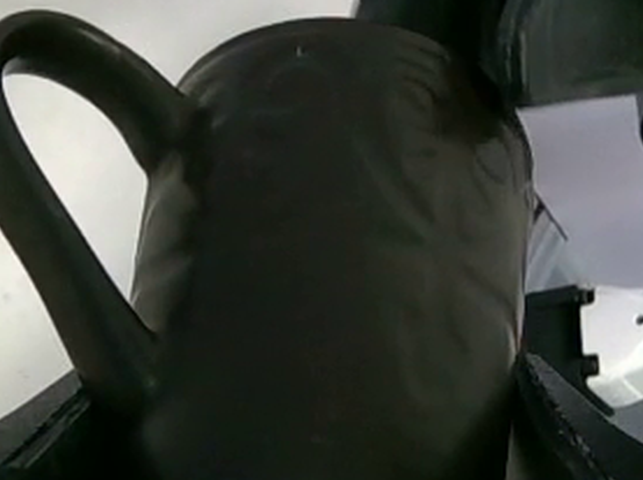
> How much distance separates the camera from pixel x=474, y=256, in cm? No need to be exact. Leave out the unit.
13
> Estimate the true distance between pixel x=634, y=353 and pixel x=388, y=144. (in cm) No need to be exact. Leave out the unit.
43
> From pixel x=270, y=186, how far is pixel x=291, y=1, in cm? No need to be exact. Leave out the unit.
61
